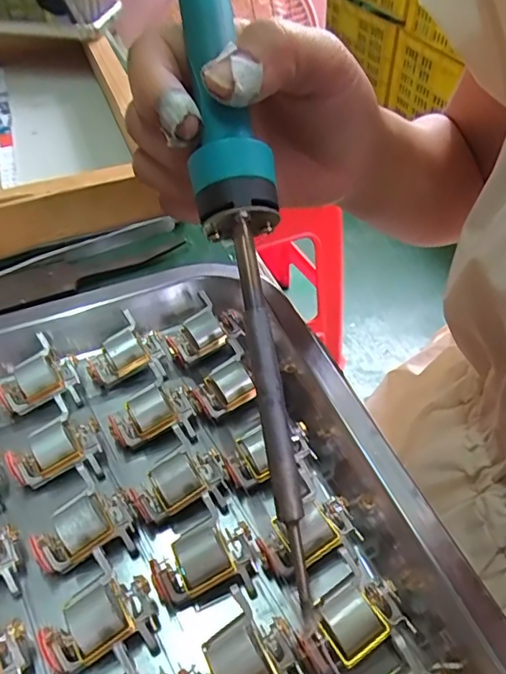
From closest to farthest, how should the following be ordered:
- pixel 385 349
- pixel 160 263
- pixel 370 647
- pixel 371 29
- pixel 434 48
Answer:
pixel 370 647
pixel 160 263
pixel 385 349
pixel 434 48
pixel 371 29

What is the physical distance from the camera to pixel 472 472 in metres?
0.310

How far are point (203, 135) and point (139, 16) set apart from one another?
593 mm

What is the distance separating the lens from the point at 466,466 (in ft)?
1.034

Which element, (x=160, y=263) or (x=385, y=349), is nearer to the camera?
(x=160, y=263)

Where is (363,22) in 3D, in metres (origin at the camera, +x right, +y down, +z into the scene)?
(0.407, -1.161, 1.955)

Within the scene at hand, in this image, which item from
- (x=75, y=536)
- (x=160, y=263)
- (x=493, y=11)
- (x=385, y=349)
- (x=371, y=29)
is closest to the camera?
(x=75, y=536)

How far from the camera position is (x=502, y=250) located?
0.705ft

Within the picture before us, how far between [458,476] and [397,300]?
1154mm

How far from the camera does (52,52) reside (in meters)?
0.505

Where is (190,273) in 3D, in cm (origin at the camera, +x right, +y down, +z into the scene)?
(-3.0, -3.1, 26.2)

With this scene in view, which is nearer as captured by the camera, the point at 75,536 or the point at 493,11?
the point at 75,536

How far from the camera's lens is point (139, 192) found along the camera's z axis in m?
0.294

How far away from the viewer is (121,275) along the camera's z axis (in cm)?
29.0

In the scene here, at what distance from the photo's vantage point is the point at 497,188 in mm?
251

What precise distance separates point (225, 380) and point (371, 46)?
6.863 feet

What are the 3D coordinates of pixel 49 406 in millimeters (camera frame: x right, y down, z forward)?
(-85, 29, 231)

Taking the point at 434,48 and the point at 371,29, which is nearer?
the point at 434,48

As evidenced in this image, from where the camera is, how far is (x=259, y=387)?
163 mm

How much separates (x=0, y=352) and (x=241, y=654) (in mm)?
165

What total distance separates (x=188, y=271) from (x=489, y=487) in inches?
7.97

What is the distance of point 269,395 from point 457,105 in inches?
10.59

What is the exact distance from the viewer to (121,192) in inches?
11.49
